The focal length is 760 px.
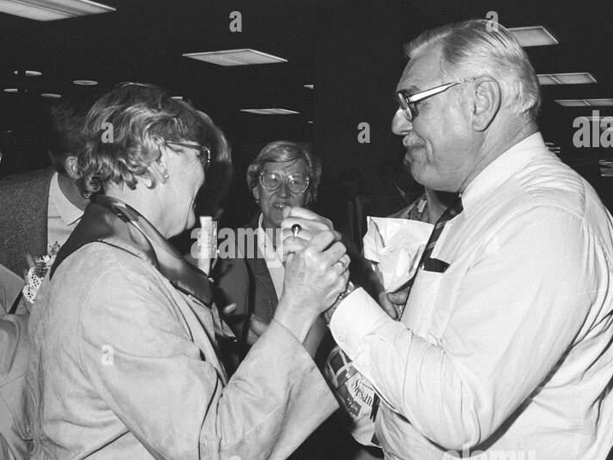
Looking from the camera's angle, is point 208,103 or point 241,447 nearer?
point 241,447

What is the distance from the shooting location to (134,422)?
122 cm

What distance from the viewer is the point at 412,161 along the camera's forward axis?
5.71ft

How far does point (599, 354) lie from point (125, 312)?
0.91 m

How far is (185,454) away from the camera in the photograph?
119 cm

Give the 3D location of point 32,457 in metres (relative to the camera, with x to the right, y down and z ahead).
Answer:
(-0.54, 0.45, 1.43)

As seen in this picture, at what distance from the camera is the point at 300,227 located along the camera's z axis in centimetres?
142

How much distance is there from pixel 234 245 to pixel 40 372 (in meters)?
1.69

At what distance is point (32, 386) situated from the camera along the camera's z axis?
1.42m

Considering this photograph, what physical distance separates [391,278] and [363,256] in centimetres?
18

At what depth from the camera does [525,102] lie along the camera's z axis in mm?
1616

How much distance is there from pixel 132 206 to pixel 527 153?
2.64ft

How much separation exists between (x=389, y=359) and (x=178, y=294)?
0.40m

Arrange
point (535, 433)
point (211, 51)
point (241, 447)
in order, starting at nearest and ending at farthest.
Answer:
point (241, 447) < point (535, 433) < point (211, 51)

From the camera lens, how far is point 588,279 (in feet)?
4.52

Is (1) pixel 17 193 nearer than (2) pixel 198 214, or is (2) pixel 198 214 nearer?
(2) pixel 198 214

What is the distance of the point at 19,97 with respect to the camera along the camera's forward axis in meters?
13.4

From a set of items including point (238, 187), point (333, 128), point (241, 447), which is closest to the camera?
point (241, 447)

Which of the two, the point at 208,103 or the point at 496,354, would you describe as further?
the point at 208,103

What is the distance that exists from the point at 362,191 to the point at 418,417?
5.89 meters

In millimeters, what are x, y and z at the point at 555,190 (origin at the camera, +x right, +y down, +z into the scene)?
(456, -71, 1464)

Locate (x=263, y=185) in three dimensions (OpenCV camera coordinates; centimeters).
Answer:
(-19, -19, 333)

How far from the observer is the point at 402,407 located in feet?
4.36
